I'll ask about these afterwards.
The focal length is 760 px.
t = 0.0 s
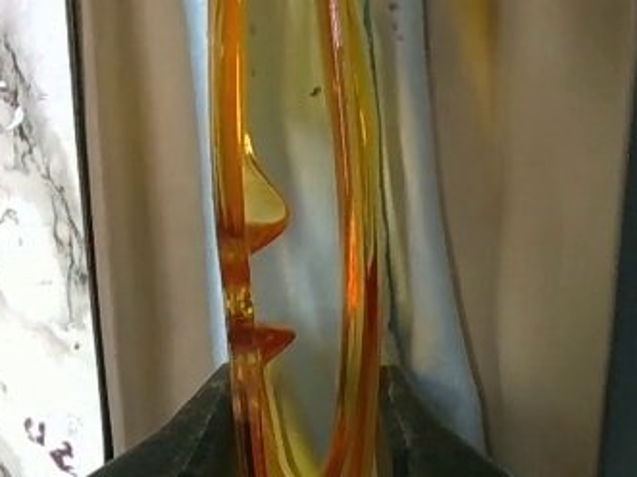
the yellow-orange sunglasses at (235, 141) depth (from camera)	12.9 centimeters.
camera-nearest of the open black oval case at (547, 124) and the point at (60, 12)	The open black oval case at (547, 124).
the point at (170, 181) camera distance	16.3 centimeters.
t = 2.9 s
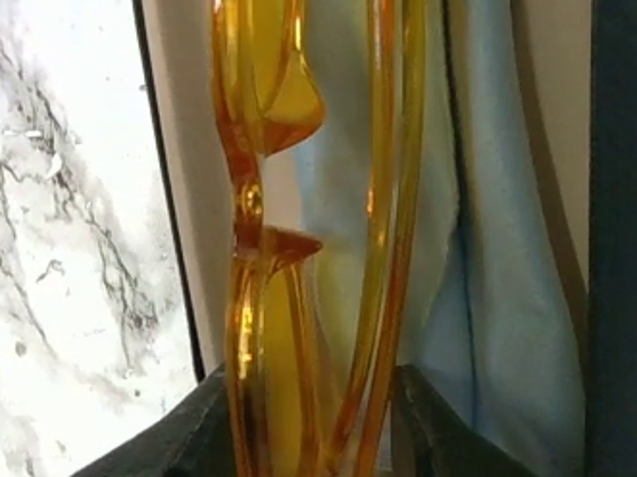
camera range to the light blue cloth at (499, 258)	12.3 centimeters.
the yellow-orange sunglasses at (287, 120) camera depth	12.8 centimeters.
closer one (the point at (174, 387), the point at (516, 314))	The point at (516, 314).
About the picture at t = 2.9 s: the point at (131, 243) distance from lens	18.8 centimeters.
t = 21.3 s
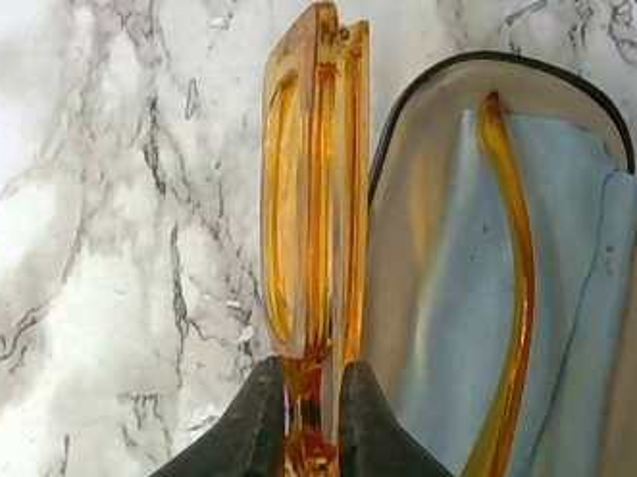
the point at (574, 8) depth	20.6 centimeters.
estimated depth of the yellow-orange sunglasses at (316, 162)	14.6 centimeters.
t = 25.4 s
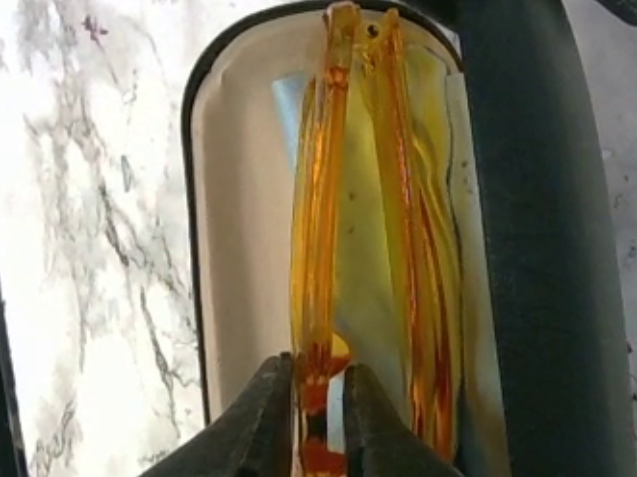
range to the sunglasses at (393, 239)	14.3 centimeters.
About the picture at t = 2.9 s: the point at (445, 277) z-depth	13.2 centimeters.
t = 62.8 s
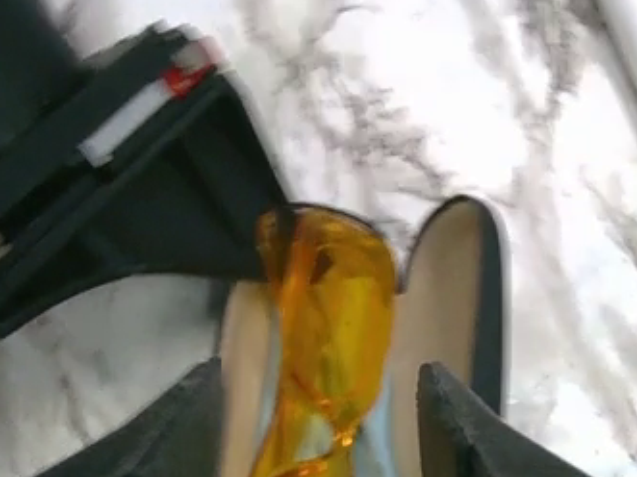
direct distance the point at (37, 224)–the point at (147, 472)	12.2 centimeters.
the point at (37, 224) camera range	19.5 centimeters.
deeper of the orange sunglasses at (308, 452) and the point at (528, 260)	The point at (528, 260).
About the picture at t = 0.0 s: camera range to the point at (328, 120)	13.7 centimeters.
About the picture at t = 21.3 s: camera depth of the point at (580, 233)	17.2 centimeters.
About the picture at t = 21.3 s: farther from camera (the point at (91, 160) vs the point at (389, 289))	The point at (91, 160).
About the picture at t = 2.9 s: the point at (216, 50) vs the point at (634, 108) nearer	The point at (634, 108).
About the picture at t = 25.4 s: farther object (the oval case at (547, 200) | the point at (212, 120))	The point at (212, 120).
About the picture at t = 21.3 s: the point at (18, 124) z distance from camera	24.6 centimeters.
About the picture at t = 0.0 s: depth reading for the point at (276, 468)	13.5 centimeters.
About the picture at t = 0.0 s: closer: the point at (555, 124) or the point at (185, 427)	The point at (185, 427).
